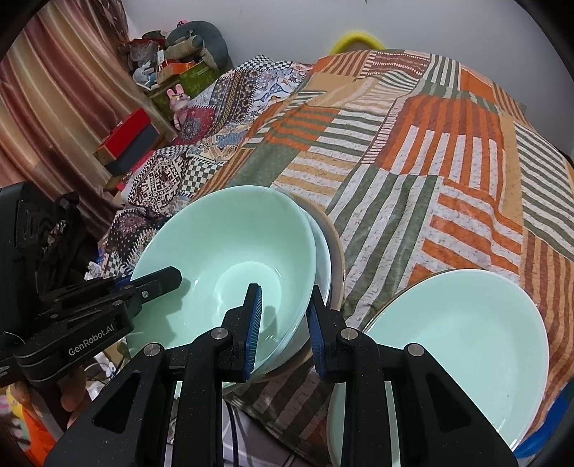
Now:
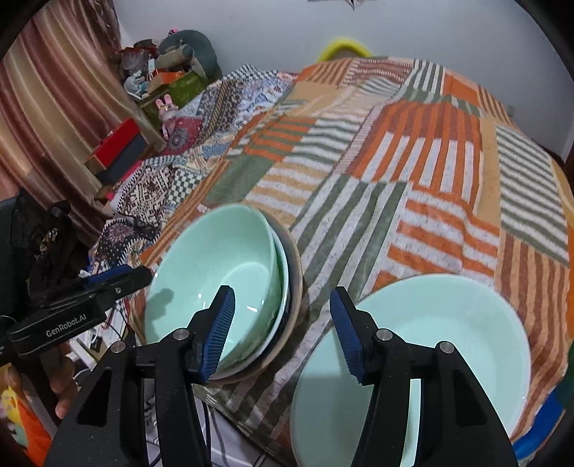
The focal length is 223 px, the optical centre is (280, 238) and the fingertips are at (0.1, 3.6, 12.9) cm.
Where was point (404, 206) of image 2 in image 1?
[437, 200]
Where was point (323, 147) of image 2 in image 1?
[349, 137]
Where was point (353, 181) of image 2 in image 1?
[383, 173]
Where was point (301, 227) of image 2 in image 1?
[332, 218]
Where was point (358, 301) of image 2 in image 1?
[395, 296]
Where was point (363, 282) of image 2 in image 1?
[399, 276]
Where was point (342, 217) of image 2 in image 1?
[374, 209]
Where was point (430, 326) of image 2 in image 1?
[464, 321]
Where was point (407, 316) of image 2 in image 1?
[440, 311]
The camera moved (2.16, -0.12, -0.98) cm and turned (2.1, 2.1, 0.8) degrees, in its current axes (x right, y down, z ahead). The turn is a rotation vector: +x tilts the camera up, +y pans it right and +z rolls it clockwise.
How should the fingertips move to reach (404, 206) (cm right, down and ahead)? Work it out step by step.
In image 1: (437, 200)
Lens distortion: too large to triangulate
Depth ≈ 17.9 cm
Right of the camera ≈ 11.3 cm
Down from the camera ≈ -3.0 cm
Offset = (right, down, depth) − fingertips = (11.3, -3.0, 17.9) − (0.1, 3.6, 12.9) = (11.2, -6.6, 5.0) cm
Between the fingers? no
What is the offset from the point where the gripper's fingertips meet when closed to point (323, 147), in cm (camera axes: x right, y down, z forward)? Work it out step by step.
In image 1: (349, 137)
Lens distortion: too large to triangulate
Depth ≈ 28.7 cm
Right of the camera ≈ 6.0 cm
Down from the camera ≈ -12.7 cm
Offset = (right, down, depth) − fingertips = (6.0, -12.7, 28.7) − (0.1, 3.6, 12.9) = (5.9, -16.3, 15.8) cm
Between the fingers? no
